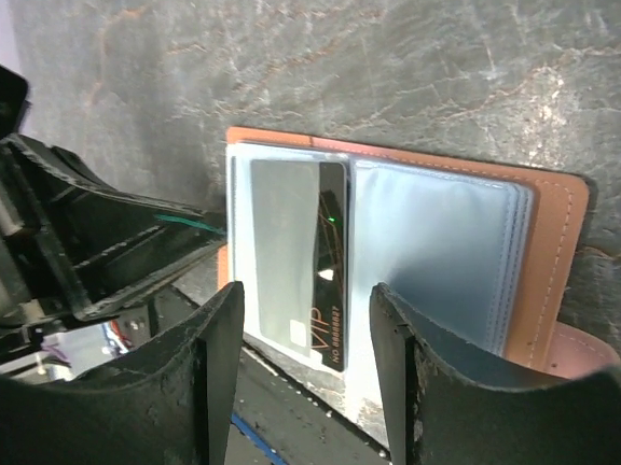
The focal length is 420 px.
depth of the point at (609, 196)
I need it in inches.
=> 4.1 in
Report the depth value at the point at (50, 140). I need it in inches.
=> 18.7 in
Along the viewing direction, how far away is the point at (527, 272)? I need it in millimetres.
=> 123 mm
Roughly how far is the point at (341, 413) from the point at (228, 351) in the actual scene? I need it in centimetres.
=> 10.5 cm
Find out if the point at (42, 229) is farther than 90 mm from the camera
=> yep
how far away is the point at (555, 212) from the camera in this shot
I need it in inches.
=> 4.5 in
